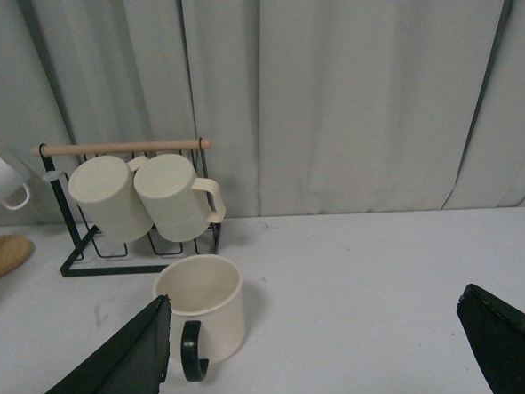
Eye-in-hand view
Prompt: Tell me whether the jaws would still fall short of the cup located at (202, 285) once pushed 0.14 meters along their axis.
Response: Yep.

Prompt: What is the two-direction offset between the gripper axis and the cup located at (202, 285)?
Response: Left by 95 millimeters, down by 220 millimeters.

